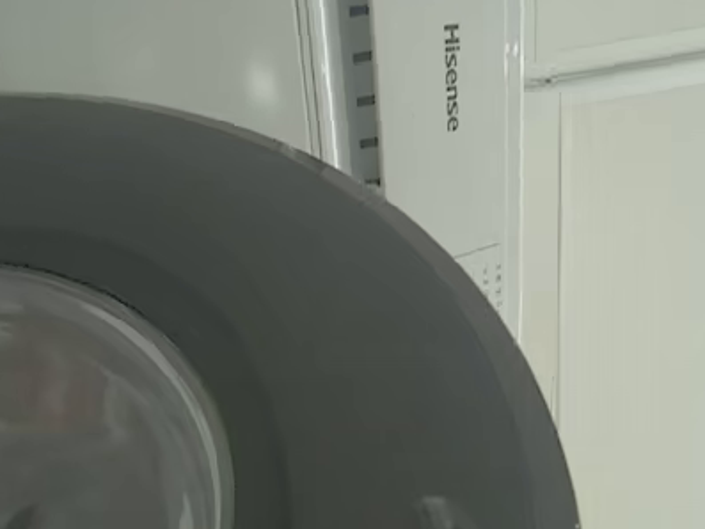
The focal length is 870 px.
point [668, 506] observed depth - 1228 millimeters
camera-to-point [419, 59] distance - 462 millimeters
true distance point [681, 380] to point [419, 59] - 872 millimeters
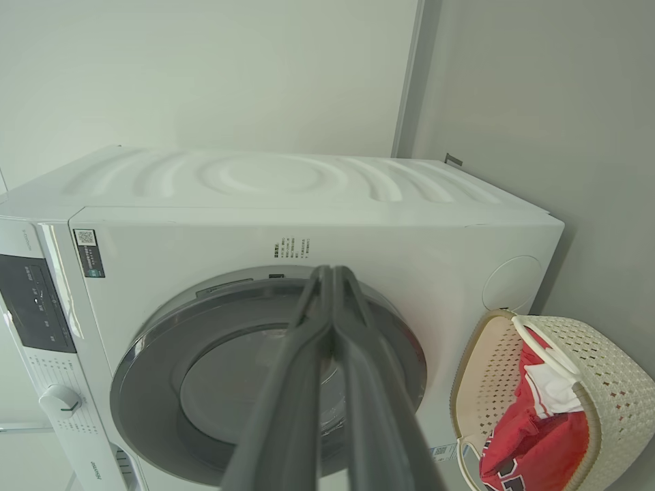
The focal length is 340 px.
point [333, 73] observed depth - 997 millimeters
camera-to-point [620, 226] distance - 435 millimeters
true distance point [620, 226] to point [650, 298] - 98 millimeters
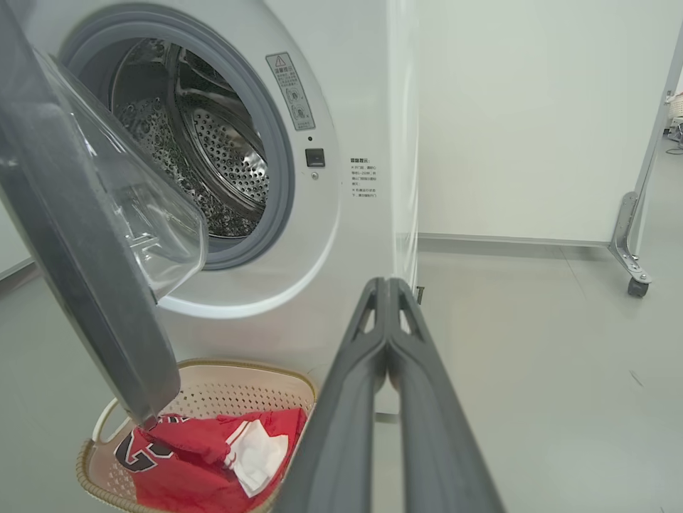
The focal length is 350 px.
point [528, 126] observed depth - 931 millimeters
camera-to-point [608, 360] distance - 668 millimeters
true distance point [528, 126] to point [608, 360] - 627 millimeters
